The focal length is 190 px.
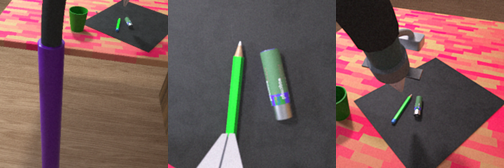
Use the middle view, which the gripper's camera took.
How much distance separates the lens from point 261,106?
19.5 centimetres

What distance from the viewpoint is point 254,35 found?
0.19 meters

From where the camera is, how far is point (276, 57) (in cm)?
17.6

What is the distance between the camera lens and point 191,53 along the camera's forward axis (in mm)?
196

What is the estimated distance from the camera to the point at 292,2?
7.48 inches

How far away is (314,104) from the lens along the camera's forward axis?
0.19 metres
